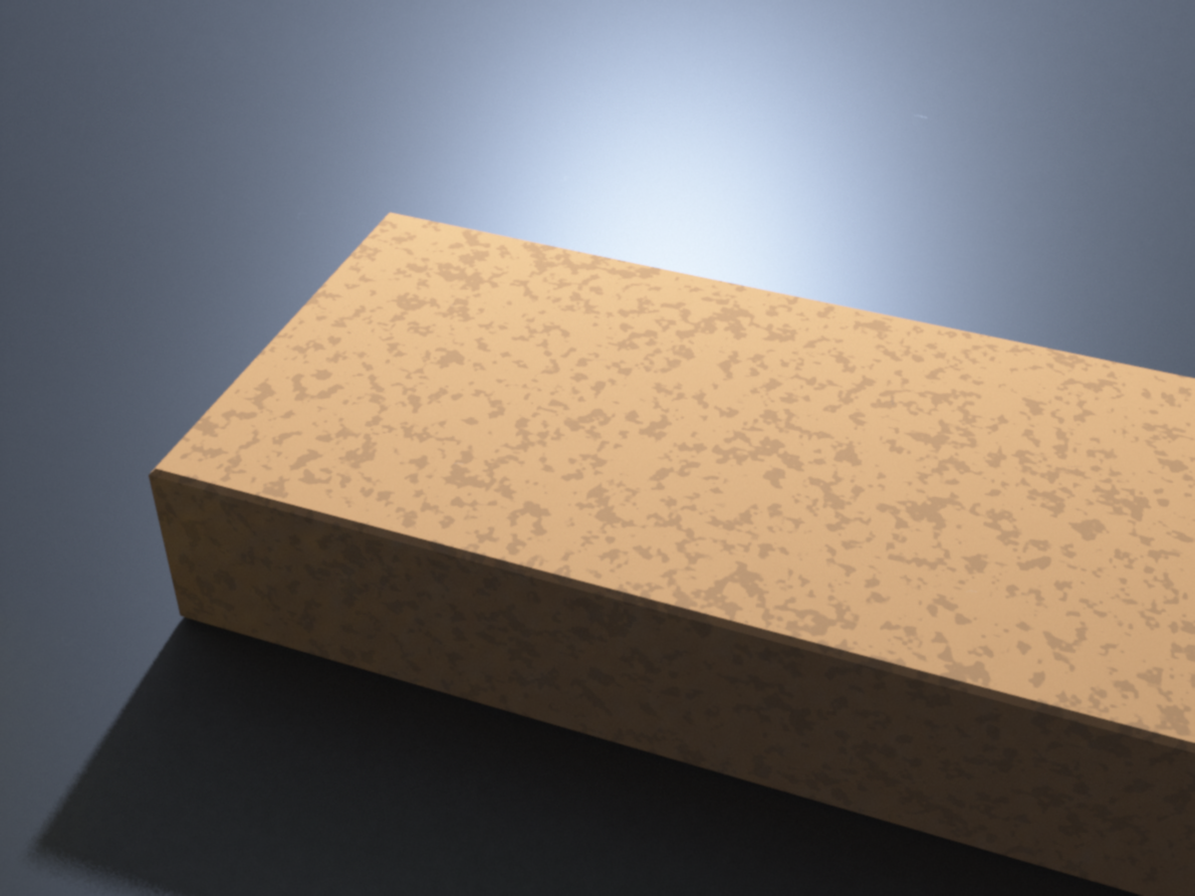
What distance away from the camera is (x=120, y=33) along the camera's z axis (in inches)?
14.69

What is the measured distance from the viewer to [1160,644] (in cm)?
17.5

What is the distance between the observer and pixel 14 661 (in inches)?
8.14

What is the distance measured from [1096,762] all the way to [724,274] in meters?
0.145

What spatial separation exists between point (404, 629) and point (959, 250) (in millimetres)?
159

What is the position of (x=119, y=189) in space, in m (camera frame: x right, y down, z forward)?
(-0.103, -0.056, 0.311)

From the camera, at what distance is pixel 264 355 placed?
8.52 inches

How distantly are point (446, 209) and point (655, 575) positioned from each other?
0.148 metres

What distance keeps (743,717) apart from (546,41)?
0.239m

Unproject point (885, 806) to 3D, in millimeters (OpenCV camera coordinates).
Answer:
(37, 46, 187)

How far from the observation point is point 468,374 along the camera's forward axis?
214 mm

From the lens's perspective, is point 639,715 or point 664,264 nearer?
point 639,715

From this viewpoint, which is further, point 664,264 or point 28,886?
point 664,264

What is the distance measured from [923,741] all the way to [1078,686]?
20mm

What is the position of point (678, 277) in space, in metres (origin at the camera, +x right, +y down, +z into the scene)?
(0.013, -0.028, 0.236)

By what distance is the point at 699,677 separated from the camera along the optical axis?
0.184 metres

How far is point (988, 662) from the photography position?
0.565 feet

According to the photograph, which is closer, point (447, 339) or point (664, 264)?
point (447, 339)

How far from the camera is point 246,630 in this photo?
8.27 inches

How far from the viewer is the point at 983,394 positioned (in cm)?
21.4

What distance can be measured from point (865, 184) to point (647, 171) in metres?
0.049

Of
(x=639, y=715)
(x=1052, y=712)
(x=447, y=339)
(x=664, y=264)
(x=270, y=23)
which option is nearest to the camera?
(x=1052, y=712)

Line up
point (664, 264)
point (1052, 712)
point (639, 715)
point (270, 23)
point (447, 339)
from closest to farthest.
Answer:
point (1052, 712) → point (639, 715) → point (447, 339) → point (664, 264) → point (270, 23)
